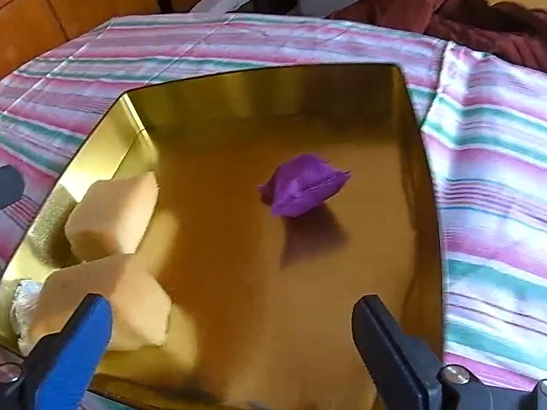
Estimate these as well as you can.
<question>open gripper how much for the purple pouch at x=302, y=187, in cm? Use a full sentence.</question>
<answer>To fit around the purple pouch at x=302, y=187, the fingers should spread 5.0 cm.</answer>
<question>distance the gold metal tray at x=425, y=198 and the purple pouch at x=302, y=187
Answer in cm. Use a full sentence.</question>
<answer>Taking depth into account, the gold metal tray at x=425, y=198 and the purple pouch at x=302, y=187 are 8.0 cm apart.</answer>
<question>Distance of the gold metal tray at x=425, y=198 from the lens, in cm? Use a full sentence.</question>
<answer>The gold metal tray at x=425, y=198 appears at a camera distance of 19.7 cm.</answer>
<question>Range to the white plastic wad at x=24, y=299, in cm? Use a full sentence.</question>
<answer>The camera sees the white plastic wad at x=24, y=299 at a depth of 22.5 cm.</answer>
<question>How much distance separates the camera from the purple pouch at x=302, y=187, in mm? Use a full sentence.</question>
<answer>The distance between the lens and the purple pouch at x=302, y=187 is 234 mm.</answer>
